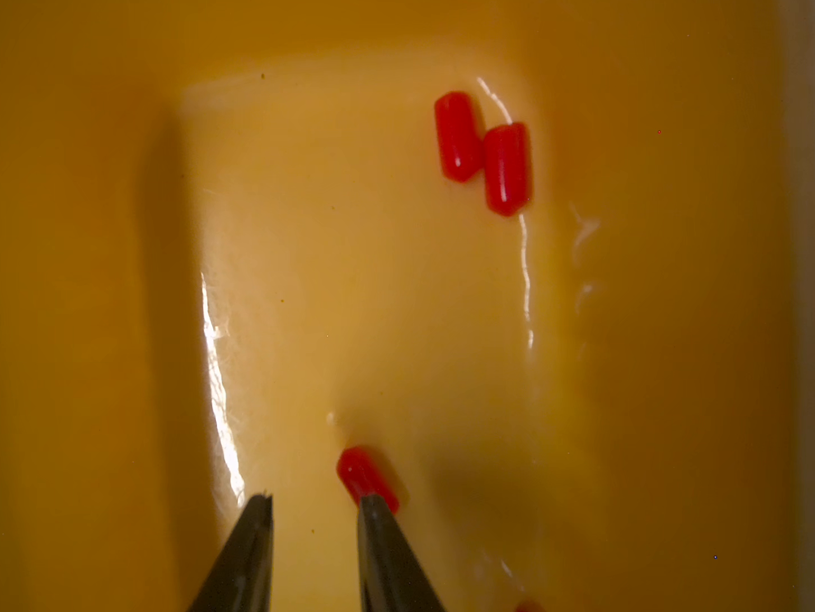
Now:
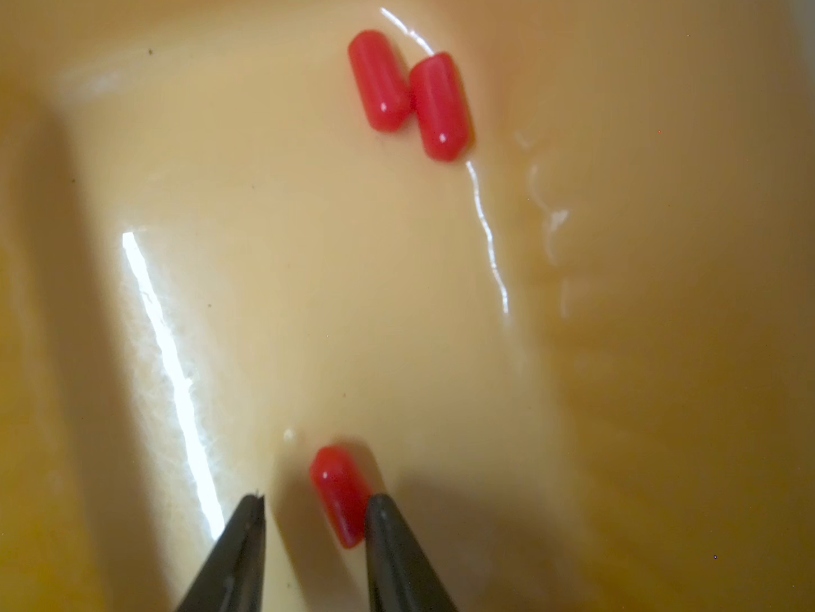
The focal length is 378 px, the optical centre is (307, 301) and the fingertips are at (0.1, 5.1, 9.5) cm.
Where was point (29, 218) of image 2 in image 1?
[145, 205]
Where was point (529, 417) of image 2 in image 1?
[531, 438]
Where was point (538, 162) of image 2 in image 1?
[583, 231]
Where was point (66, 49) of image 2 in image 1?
[196, 70]
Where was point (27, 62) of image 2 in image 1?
[165, 79]
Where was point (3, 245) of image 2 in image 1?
[124, 225]
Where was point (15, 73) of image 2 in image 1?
[154, 86]
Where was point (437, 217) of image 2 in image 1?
[486, 260]
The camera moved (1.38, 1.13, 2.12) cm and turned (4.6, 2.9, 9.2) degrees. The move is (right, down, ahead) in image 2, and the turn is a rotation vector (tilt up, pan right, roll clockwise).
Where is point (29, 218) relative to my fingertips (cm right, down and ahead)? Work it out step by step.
Same point in image 1: (145, 205)
Lens distortion: small
Corrected for the turn = (145, 205) rotated by (-4.6, -2.9, -9.2) degrees = (113, 263)
Shift in x = 113 - 29 = 84 px
Pixels from centre = 113 - 307 = -194 px
Depth = (focal length * move right - pixels from centre * move ahead) / shift = (378 * 1.38 - (-194) * 2.12) / 84 = (521.64 - (-411.28)) / 84 = 932.92 / 84 = 11.1 cm
Right of the camera = (x - centre x) * depth / focal length = (29 - 307) * 11.1 / 378 = -8.2 cm
Down from the camera = (y - centre y) * depth / focal length = (218 - 301) * 11.1 / 378 = -2.4 cm
Offset = (right, down, depth) - fingertips = (-8.2, -2.4, 11.1) - (0.1, 5.1, 9.5) = (-8.3, -7.5, 1.6) cm
If I closed now, would that point be between the fingertips? no
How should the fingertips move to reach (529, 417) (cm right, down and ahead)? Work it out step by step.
Same point in image 1: (531, 438)
Lens distortion: small, but non-square pixels can throw off triangulation
Depth: about 10.7 cm
Right of the camera: about 6.3 cm
Down from the camera: about 3.1 cm
Offset = (right, down, depth) - fingertips = (6.3, 3.1, 10.7) - (0.1, 5.1, 9.5) = (6.2, -2.0, 1.2) cm
If I closed now, would that point be between the fingertips? no
